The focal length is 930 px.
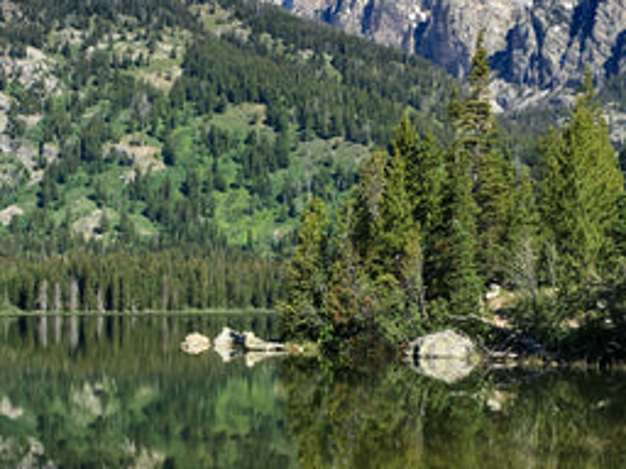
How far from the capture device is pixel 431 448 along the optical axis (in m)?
31.2

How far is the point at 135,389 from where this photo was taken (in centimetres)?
5590

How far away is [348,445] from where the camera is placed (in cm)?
3227

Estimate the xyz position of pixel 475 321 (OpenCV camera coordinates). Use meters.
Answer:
(13.27, 7.39, 80.70)

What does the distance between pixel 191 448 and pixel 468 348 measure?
44309 mm

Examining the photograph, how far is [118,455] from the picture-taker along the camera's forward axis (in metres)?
31.7

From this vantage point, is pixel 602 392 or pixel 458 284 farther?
pixel 458 284

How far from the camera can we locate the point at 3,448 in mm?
32510

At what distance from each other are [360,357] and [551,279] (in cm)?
1722

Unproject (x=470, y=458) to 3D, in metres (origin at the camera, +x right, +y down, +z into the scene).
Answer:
(4.70, 6.83, 29.01)

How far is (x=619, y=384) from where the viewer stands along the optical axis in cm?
5234

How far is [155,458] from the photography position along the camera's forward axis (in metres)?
31.4

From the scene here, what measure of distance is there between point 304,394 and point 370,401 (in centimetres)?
660

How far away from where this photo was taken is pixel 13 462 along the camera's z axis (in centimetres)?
2966

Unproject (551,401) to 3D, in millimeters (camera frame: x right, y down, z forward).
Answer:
(10548, 7632, 43829)

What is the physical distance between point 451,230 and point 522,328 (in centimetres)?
1035

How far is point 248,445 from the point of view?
110 feet

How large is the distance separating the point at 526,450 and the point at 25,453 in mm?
16821

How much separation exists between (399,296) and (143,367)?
73.6 ft
